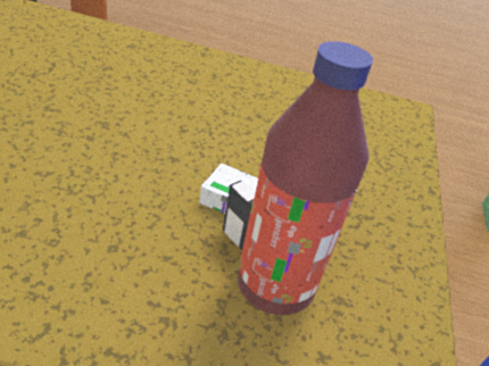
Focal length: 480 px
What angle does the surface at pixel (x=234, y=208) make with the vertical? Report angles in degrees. Roughly 0 degrees
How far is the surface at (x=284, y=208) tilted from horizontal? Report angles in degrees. Roughly 90 degrees
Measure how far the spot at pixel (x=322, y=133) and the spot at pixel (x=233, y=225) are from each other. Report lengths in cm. Roughly 16 centimetres
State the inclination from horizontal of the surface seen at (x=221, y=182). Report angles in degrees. Roughly 0 degrees
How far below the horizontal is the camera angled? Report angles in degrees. Roughly 40 degrees
